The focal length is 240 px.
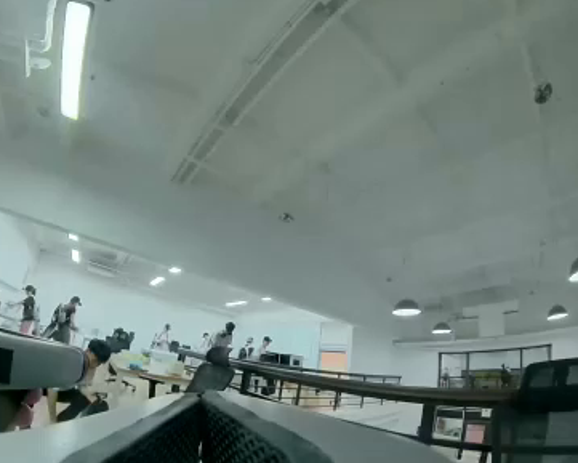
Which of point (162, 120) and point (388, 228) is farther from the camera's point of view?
point (388, 228)

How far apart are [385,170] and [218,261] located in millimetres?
2735

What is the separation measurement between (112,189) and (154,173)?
2.220 feet

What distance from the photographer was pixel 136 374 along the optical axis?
1.54m

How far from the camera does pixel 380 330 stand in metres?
5.95

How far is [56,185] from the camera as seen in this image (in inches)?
88.15

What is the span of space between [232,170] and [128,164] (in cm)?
155.3

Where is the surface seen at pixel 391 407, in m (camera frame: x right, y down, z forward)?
(3.345, 4.837, 6.137)

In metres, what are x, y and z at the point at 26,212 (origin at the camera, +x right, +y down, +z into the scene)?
(-3.208, -0.414, 1.892)

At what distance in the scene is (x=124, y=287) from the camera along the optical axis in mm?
4598

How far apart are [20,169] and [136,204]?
1.79 metres

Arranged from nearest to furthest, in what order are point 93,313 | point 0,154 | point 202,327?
1. point 0,154
2. point 93,313
3. point 202,327

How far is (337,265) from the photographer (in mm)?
5241

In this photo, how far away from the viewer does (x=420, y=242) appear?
4713mm

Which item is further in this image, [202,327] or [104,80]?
[202,327]

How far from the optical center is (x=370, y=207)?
13.605ft

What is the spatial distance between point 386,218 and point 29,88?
5.42 metres

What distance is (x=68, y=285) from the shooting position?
380.9 centimetres

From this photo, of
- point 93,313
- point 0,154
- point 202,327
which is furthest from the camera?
point 202,327

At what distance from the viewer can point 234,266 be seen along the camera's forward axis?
375.9 cm

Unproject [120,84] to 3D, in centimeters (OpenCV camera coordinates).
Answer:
(-161.9, -167.6, 200.5)

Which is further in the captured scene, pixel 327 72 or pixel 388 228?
pixel 388 228

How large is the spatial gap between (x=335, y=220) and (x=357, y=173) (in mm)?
1143
